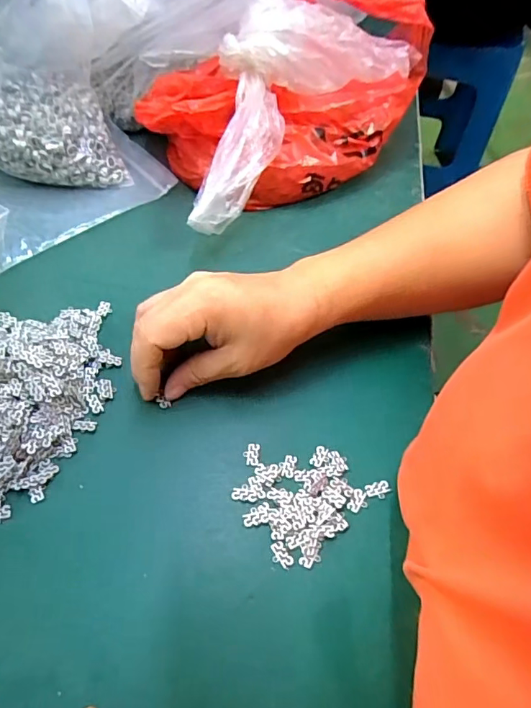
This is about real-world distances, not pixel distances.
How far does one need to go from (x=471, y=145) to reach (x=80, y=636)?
54.12 inches

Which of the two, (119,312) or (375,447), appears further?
(119,312)

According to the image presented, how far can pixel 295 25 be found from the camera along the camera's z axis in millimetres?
375

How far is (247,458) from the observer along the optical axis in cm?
30.5

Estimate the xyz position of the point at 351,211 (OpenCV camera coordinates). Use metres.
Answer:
(0.074, -0.123, 0.446)

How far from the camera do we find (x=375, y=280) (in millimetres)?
310

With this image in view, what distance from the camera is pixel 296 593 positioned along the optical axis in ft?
0.865

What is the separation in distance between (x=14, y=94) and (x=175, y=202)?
0.162m

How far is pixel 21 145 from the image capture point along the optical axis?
39.7 cm

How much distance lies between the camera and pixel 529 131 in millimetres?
1705

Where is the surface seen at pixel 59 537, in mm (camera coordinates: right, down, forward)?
(-120, 107, 267)

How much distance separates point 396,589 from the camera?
10.64 inches

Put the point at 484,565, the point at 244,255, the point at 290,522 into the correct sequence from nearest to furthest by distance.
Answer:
the point at 484,565
the point at 290,522
the point at 244,255

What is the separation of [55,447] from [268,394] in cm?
14.3

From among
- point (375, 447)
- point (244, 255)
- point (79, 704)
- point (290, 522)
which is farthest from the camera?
point (244, 255)

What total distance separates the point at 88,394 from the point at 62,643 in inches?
5.90

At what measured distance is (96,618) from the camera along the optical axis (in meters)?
0.245

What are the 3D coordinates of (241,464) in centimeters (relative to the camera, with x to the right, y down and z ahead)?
(-1.6, 7.2, 30.3)

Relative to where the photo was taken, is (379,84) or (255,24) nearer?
(255,24)

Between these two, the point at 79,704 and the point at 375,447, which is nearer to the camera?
the point at 79,704

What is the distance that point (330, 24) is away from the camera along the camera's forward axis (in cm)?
39.9

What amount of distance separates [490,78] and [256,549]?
4.111ft

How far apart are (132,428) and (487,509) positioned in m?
0.211
